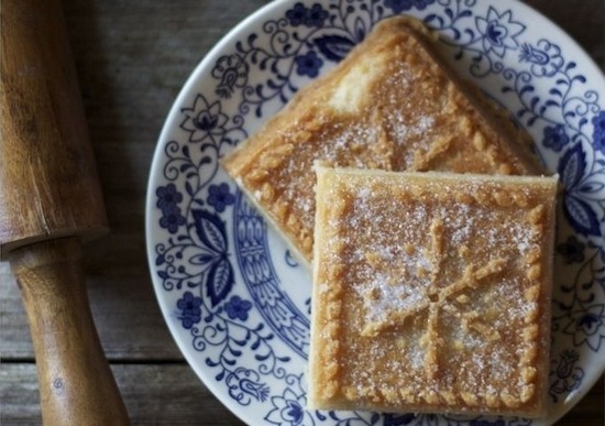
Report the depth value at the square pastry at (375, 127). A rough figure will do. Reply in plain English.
The depth of the square pastry at (375, 127) is 0.43 metres.
